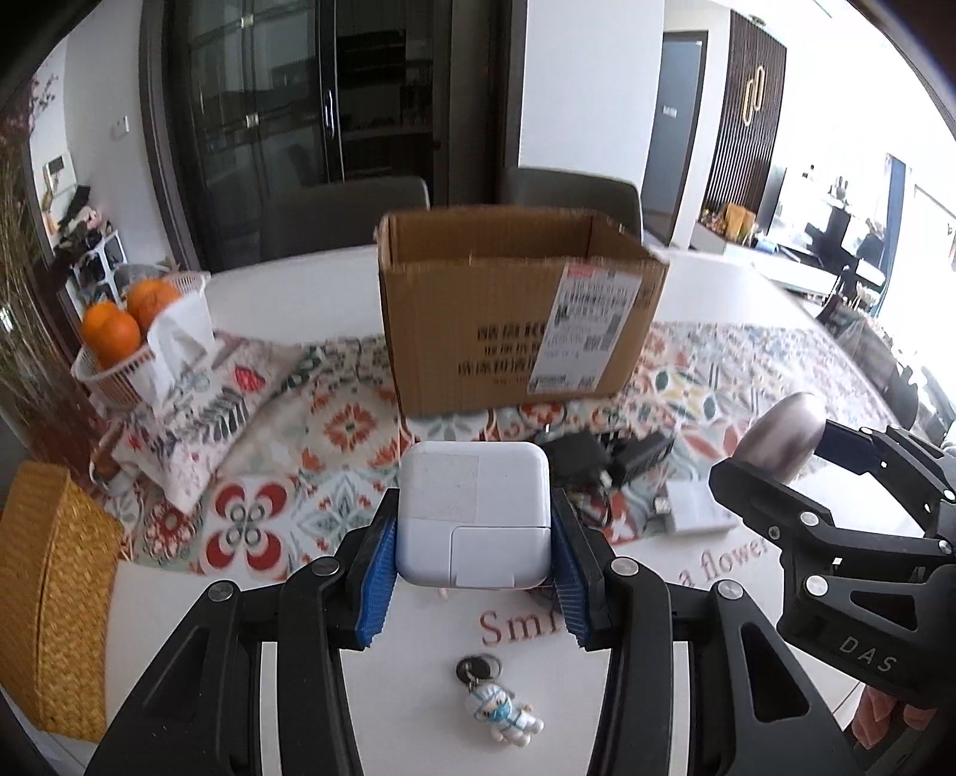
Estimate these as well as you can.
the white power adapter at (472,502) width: 42 mm
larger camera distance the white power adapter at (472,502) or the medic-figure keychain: the medic-figure keychain
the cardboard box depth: 254 mm
